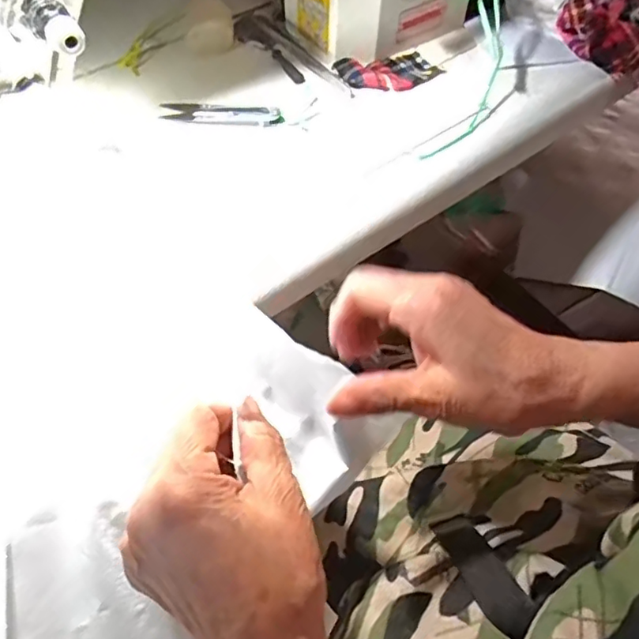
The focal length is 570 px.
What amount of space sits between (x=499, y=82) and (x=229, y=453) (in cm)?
38.3

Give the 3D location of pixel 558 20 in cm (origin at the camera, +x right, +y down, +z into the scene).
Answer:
(21.1, -26.4, 50.4)

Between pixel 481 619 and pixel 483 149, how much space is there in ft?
1.082

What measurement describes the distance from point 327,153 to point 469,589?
0.323 meters

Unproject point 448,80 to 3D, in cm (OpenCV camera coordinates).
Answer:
(11.0, -20.4, 48.7)

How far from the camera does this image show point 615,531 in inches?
10.34

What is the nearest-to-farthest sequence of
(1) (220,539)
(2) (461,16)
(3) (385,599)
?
(1) (220,539) → (3) (385,599) → (2) (461,16)

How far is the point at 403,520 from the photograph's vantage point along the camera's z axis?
417mm

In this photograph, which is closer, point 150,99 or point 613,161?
point 150,99

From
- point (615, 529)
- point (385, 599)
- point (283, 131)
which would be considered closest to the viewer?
point (615, 529)

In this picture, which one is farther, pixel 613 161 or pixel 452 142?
pixel 613 161

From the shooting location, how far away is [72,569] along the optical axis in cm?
26.6

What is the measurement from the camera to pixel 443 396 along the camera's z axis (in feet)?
0.908

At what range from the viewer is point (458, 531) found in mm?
343

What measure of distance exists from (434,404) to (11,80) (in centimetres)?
32.0

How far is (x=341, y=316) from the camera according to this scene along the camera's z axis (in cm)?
30.8

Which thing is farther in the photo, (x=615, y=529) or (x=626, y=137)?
(x=626, y=137)

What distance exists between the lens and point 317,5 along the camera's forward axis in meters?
0.472

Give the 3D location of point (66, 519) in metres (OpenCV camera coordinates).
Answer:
(-0.121, 0.096, 0.271)

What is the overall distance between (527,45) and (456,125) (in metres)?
0.120

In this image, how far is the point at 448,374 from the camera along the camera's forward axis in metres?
0.277

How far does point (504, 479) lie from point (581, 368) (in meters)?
0.131

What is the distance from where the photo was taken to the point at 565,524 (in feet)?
1.070
